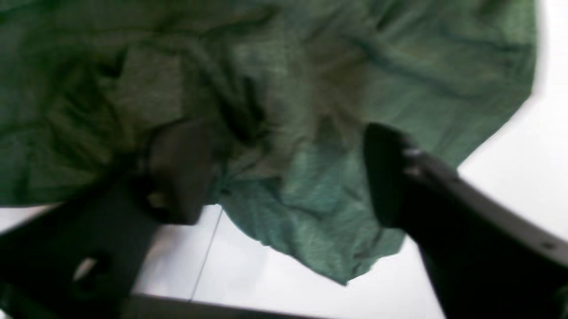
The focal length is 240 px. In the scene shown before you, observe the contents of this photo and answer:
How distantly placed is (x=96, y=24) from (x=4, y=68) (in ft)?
0.15

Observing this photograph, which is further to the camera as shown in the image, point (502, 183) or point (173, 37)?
point (502, 183)

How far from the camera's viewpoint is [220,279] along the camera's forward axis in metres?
0.23

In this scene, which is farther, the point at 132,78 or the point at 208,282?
the point at 208,282

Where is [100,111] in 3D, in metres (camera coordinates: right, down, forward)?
(-0.091, -0.024, 0.119)

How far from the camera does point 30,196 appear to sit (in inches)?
5.03

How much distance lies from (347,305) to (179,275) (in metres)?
0.18

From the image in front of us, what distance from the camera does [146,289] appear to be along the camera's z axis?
216mm

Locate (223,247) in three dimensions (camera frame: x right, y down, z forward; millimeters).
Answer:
(-53, 76, 209)

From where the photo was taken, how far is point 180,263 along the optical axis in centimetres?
21.0

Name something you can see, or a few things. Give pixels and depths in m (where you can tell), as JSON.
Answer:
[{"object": "table", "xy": [510, 177], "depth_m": 0.222}, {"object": "t-shirt", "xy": [288, 89]}]

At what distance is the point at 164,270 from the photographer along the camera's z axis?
8.28 inches

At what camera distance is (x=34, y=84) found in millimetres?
111

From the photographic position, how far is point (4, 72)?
0.11 m

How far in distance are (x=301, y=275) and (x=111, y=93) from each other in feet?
0.71

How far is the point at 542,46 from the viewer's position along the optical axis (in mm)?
157

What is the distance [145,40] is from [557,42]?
26.1 cm

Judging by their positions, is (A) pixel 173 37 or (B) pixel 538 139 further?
(B) pixel 538 139
